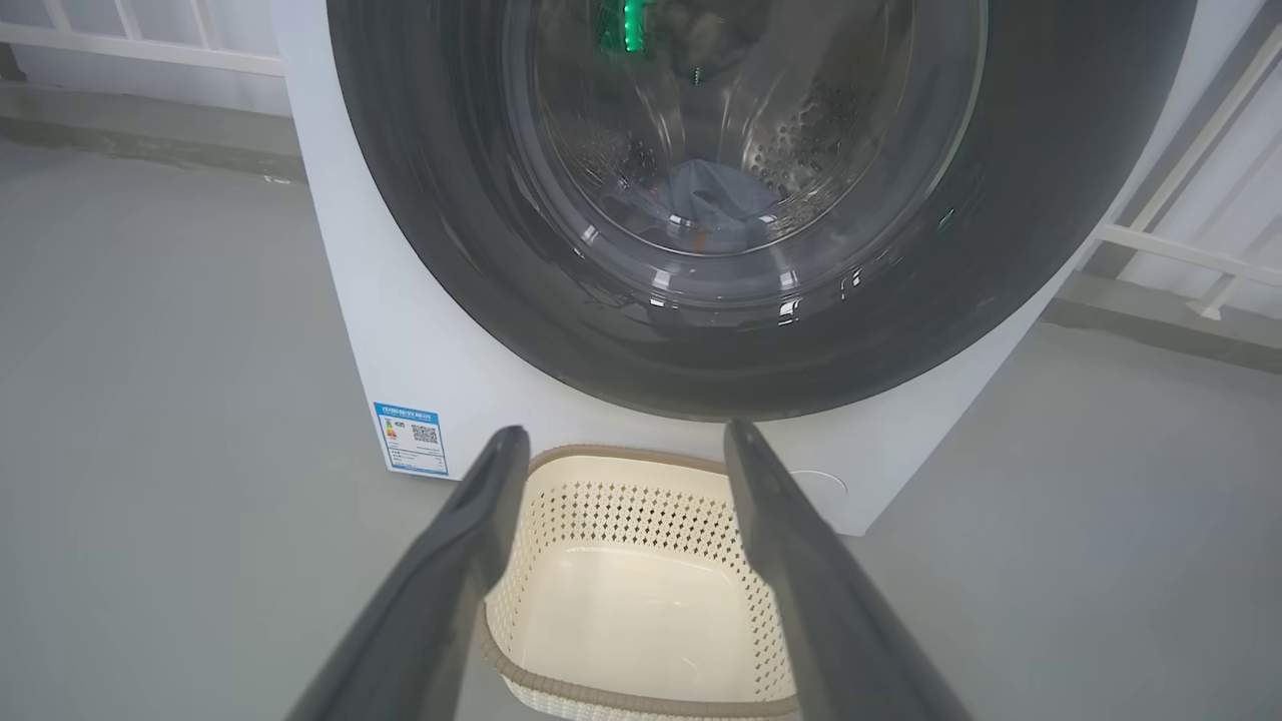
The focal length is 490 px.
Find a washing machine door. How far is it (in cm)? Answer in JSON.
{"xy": [451, 250], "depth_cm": 34.5}
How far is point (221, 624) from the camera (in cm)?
42.2
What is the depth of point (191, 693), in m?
0.38
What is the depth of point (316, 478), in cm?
55.4
